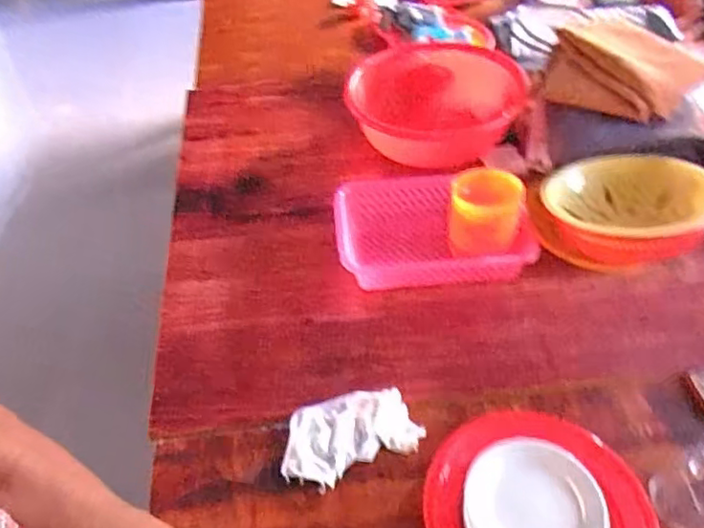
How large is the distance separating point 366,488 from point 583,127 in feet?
2.55

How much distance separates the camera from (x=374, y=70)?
4.708 ft

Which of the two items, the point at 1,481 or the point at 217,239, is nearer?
the point at 1,481

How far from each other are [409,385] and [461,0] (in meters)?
1.34

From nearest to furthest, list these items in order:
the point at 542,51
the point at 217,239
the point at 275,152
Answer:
the point at 217,239 < the point at 275,152 < the point at 542,51

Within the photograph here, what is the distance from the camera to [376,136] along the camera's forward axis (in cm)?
116.7

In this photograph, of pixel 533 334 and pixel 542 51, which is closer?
pixel 533 334

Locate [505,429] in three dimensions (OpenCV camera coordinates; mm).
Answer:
(199, 216, 798)

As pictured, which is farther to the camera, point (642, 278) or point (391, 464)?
point (642, 278)

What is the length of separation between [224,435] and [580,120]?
84.6cm

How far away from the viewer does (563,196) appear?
1.09m

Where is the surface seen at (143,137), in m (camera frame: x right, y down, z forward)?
(-0.893, -0.541, 2.560)

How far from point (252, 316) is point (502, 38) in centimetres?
109.3

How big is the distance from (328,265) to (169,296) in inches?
10.78

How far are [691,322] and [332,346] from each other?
0.54m

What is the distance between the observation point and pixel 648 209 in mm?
1049

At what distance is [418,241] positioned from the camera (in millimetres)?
1030

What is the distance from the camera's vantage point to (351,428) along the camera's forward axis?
809mm

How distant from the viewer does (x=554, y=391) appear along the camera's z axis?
846mm

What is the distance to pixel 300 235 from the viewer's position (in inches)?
43.26

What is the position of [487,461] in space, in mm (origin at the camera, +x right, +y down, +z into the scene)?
(159, 233, 724)

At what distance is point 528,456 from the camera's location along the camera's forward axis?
2.329 ft

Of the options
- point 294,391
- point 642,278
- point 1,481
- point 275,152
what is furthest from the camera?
point 275,152
